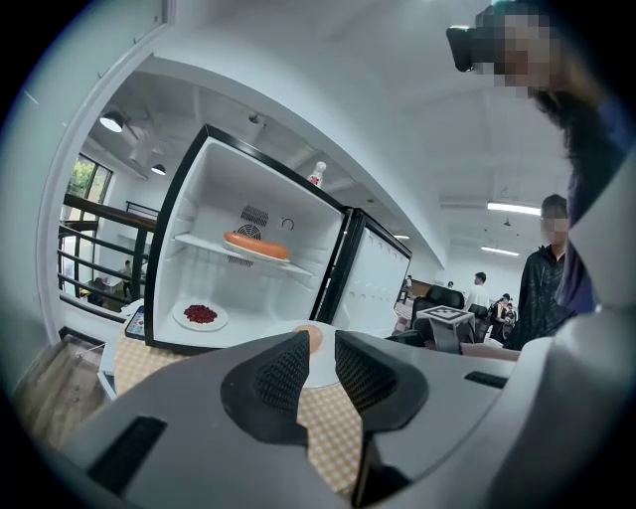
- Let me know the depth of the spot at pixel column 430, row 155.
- About 2210mm from the camera.
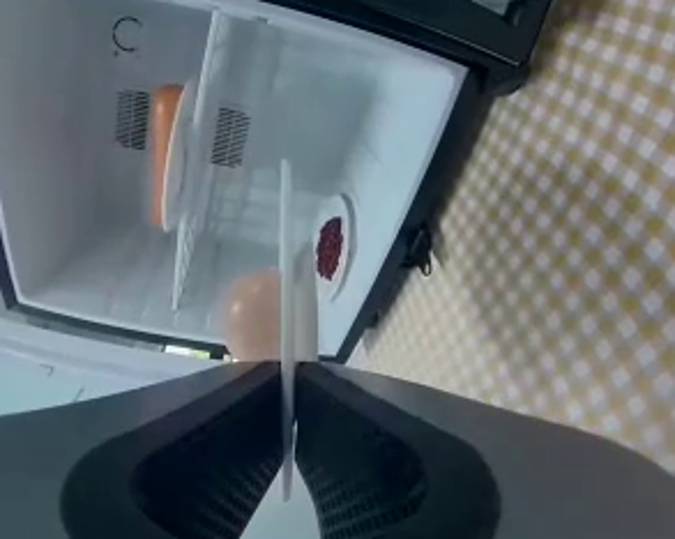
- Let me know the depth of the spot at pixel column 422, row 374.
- About 393mm from the camera.
